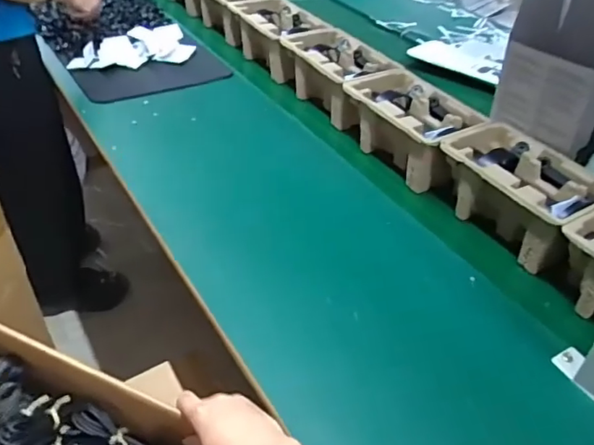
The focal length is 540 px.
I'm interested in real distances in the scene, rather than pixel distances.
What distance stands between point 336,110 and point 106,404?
67.9cm

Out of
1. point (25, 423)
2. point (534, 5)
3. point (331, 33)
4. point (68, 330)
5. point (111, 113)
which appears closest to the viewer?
point (25, 423)

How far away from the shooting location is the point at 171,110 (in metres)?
1.05

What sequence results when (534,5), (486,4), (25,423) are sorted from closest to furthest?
(25,423), (534,5), (486,4)

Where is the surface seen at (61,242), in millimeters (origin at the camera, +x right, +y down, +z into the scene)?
(-600, 51, 1414)

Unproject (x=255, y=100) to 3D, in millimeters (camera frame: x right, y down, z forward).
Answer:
(-80, -238, 1060)

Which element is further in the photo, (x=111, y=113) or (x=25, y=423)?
(x=111, y=113)

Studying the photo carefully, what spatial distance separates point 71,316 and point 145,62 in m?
0.76

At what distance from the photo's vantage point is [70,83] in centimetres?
112.6

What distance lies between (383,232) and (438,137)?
176mm

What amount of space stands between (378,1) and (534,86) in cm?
98.2

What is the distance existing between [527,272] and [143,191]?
2.268 feet

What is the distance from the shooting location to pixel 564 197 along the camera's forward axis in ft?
2.60

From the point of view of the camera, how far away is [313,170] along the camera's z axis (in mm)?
941

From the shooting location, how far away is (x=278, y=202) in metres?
0.97

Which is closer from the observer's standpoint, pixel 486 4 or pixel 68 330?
pixel 68 330

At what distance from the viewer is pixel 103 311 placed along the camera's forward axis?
65.26 inches

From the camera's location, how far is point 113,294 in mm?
1639

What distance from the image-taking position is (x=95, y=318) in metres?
1.65

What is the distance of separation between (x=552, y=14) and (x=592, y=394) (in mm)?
578

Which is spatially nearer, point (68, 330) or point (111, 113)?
point (111, 113)

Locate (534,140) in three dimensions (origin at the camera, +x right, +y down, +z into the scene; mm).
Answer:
(382, -132, 857)

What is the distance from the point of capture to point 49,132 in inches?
49.17
